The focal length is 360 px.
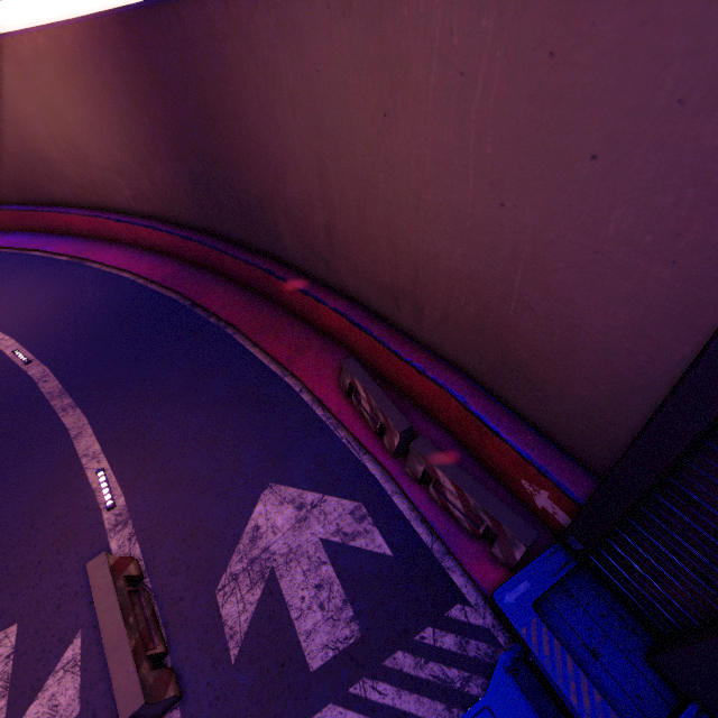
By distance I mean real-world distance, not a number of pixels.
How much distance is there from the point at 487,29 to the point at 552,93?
110 centimetres

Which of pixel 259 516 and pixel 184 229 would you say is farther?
pixel 184 229

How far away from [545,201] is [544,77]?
4.07 ft

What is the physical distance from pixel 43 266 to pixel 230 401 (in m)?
14.6

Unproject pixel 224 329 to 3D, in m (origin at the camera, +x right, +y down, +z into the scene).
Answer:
(-4.43, -0.98, 11.87)

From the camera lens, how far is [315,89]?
6750 mm

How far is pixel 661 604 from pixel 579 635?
1208mm

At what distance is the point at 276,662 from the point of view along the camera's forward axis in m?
5.53

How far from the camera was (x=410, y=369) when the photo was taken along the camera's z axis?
8.04m

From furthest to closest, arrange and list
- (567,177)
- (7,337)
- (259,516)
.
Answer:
(7,337), (259,516), (567,177)

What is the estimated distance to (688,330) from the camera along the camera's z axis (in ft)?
12.1

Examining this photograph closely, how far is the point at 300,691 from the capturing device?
207 inches

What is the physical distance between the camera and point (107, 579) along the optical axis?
231 inches

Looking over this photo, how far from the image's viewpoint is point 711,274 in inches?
131

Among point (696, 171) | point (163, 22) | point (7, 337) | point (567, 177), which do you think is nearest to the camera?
point (696, 171)

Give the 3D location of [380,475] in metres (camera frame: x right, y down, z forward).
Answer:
(0.46, 2.45, 7.59)

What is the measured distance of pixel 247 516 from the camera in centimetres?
723

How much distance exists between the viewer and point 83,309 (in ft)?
45.0

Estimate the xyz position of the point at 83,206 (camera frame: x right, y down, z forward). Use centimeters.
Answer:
(-1373, -758, 1789)

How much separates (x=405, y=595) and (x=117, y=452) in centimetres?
735

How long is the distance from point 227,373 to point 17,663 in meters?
6.63

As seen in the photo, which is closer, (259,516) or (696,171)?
(696,171)

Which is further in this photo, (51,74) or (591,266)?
(51,74)
